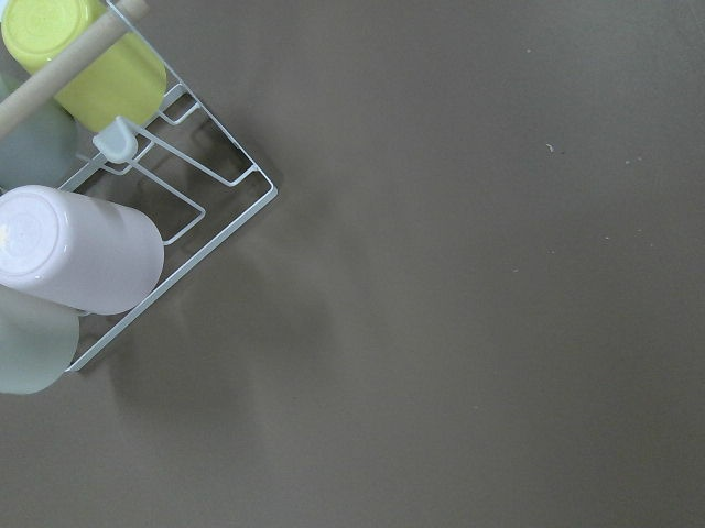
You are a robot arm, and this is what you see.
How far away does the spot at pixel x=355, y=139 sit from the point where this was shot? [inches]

about 17.0 in

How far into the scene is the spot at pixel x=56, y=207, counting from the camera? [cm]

about 26.9 cm

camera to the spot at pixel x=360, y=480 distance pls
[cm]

about 38.6 cm

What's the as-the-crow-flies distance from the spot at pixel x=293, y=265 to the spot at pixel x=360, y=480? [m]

about 0.174 m

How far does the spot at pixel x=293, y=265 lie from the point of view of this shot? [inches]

about 16.5 in

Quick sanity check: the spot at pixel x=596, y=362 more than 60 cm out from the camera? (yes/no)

no

